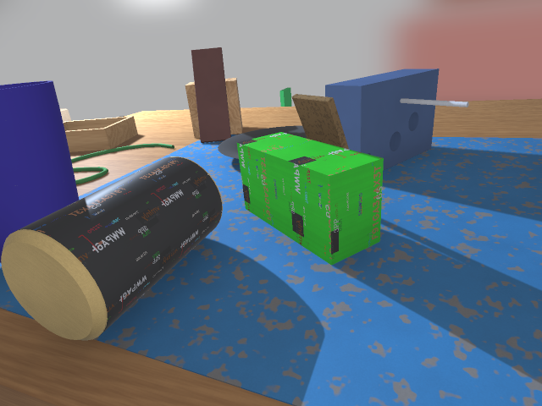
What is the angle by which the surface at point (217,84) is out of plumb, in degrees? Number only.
25
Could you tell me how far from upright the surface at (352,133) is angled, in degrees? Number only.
0
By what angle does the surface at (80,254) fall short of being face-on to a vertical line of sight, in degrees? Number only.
48
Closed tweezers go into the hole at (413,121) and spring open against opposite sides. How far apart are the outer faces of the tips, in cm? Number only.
2.1
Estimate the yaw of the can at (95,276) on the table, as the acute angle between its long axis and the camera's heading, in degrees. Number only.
24
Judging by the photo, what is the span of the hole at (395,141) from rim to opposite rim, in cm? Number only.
2.1
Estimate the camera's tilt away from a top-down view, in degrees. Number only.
66
